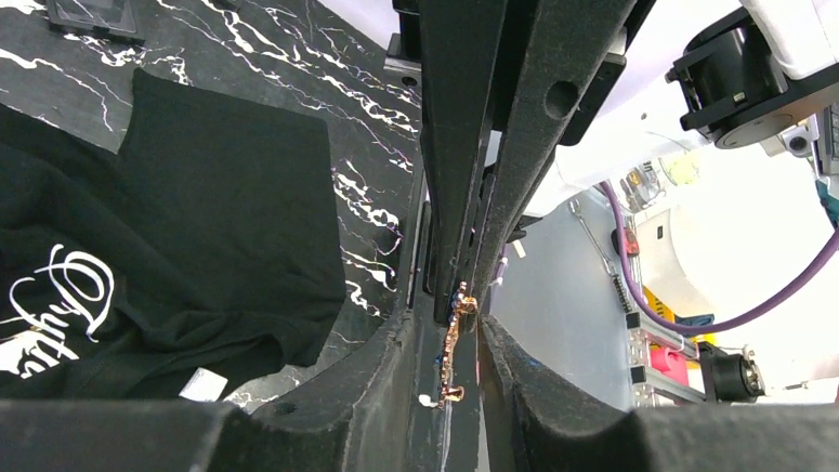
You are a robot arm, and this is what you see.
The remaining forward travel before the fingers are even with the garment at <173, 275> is 16cm.
